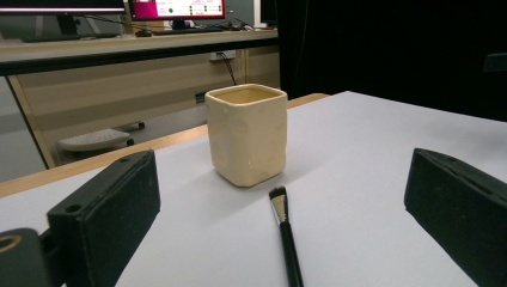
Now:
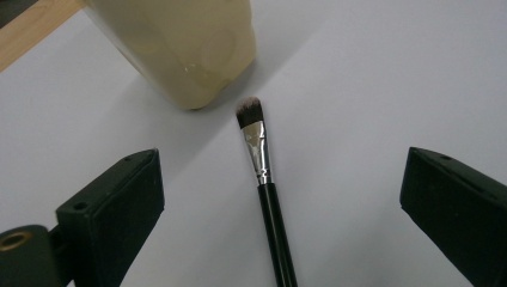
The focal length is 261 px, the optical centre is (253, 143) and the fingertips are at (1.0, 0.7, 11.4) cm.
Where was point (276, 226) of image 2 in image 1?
[291, 246]
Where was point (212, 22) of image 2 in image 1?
[268, 134]
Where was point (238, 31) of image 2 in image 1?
[278, 146]
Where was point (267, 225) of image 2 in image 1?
[285, 246]
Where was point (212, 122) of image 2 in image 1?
[252, 196]
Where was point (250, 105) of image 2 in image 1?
[279, 188]
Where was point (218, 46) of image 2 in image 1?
[267, 149]
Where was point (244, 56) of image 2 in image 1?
[278, 164]
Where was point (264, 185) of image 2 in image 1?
[284, 224]
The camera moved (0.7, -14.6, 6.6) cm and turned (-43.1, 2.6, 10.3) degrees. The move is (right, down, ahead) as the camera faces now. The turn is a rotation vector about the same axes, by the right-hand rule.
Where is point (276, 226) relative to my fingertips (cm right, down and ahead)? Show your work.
Match in image 1: (291, 246)
Lens distortion: small
Corrected for the turn = (291, 246) rotated by (43.1, -2.6, -10.3) degrees = (278, 33)
Shift in y = 33 - 226 = -193 px
Pixels from centre = 33 - 143 = -110 px
Depth = (focal length * move down - pixels from centre * move ahead) / shift = (261 * (-14.6) - (-110) * 6.6) / (-193) = (-3810.6 - (-726)) / (-193) = -3084.6 / (-193) = 16.0 cm
Right of the camera = (x - centre x) * depth / focal length = (276 - 253) * 16.0 / 261 = 1.4 cm
Down from the camera = (y - centre y) * depth / focal length = (226 - 143) * 16.0 / 261 = 5.1 cm
Offset = (right, down, depth) - fingertips = (1.4, 5.1, 16.0) - (1.0, 0.7, 11.4) = (0.4, 4.4, 4.6) cm
Would closing now pinch that exact spot? no
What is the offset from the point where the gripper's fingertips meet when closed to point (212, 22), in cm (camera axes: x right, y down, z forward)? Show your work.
Match in image 1: (268, 134)
Lens distortion: small
Corrected for the turn = (268, 134) rotated by (43.1, -2.6, -10.3) degrees = (233, -120)
Shift in y = -120 - 22 = -142 px
Pixels from centre = -120 - 143 = -263 px
Depth = (focal length * move down - pixels from centre * move ahead) / shift = (261 * (-14.6) - (-263) * 6.6) / (-142) = (-3810.6 - (-1735.8)) / (-142) = -2074.8 / (-142) = 14.6 cm
Right of the camera ≈ -2.4 cm
Down from the camera ≈ -6.9 cm
Offset = (right, down, depth) - fingertips = (-2.4, -6.9, 14.6) - (1.0, 0.7, 11.4) = (-3.4, -7.6, 3.2) cm
Would closing now pinch that exact spot? no
